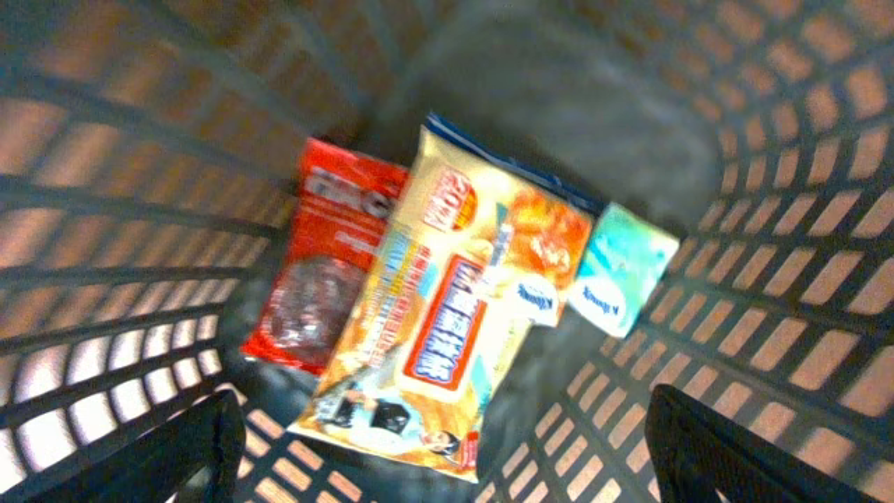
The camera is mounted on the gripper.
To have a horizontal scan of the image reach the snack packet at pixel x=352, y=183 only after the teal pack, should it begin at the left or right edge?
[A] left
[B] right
B
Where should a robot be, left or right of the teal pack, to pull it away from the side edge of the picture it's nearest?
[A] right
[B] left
B
